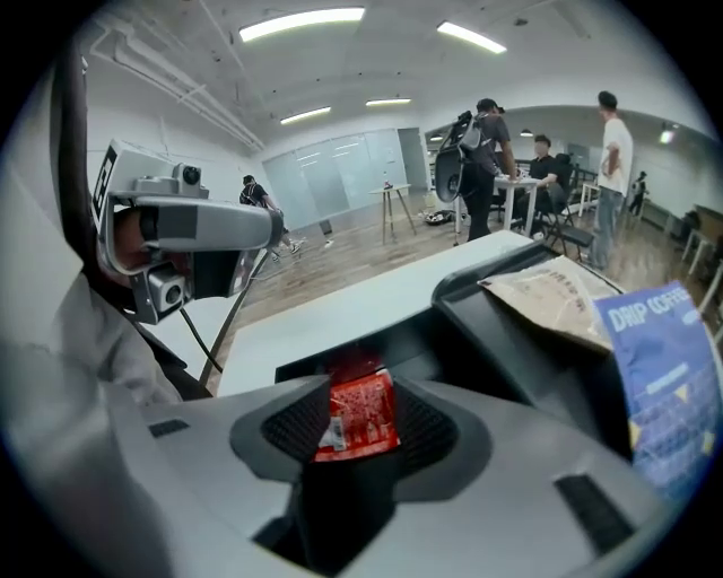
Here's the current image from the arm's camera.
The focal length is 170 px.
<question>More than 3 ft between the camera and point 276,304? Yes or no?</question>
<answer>Yes</answer>
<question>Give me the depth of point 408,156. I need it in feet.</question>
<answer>~14.6 ft</answer>
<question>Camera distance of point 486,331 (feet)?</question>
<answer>~0.3 ft</answer>
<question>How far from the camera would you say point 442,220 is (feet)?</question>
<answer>~8.1 ft</answer>
